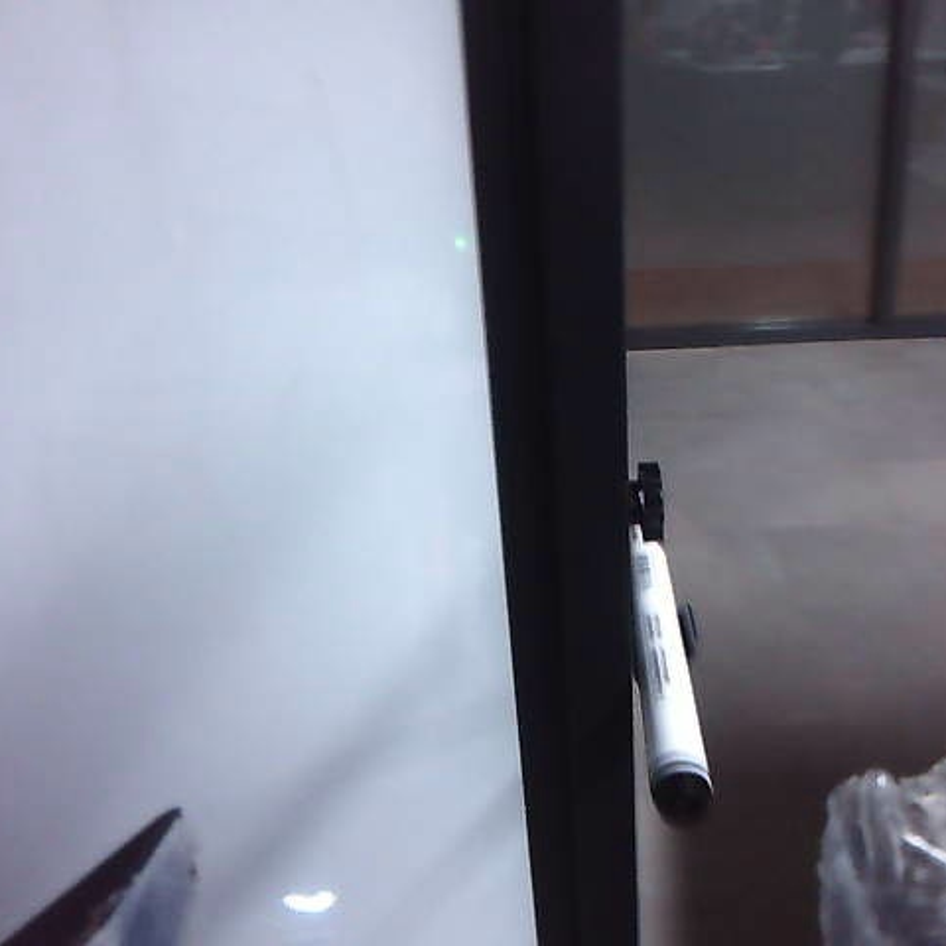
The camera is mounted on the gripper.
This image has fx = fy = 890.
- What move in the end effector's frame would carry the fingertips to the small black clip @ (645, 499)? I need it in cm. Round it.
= right 2, then down 6, then forward 15
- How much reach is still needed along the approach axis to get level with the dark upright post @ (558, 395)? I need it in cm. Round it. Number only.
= 15
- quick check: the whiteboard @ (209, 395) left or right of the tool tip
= left
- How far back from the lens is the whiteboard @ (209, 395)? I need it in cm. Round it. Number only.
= 24
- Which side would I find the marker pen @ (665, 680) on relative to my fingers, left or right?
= right
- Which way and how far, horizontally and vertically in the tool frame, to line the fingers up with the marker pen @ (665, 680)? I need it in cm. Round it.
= right 3, then down 10
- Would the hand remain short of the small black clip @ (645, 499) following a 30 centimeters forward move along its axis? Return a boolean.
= false
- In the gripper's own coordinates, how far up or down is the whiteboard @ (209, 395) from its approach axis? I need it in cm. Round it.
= down 3
